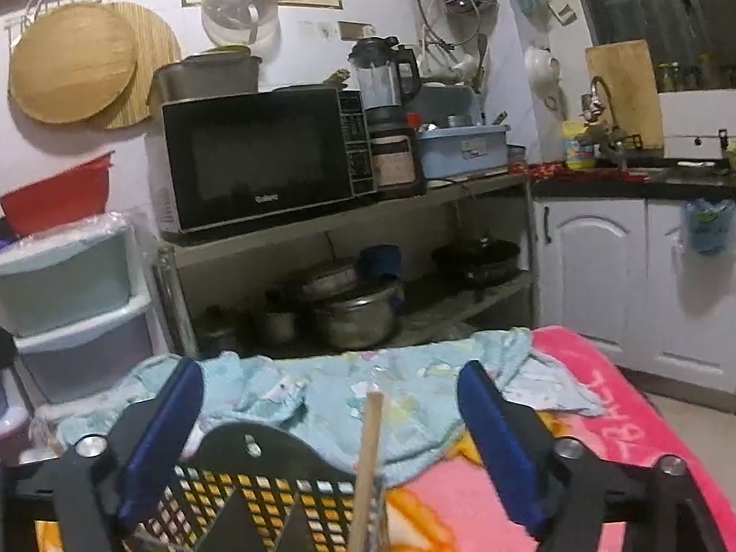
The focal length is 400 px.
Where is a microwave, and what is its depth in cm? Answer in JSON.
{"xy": [234, 164], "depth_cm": 75.1}
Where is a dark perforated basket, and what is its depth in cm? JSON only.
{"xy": [244, 536], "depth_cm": 23.8}
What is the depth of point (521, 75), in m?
1.389
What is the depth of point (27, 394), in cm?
64.4
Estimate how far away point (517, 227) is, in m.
1.334
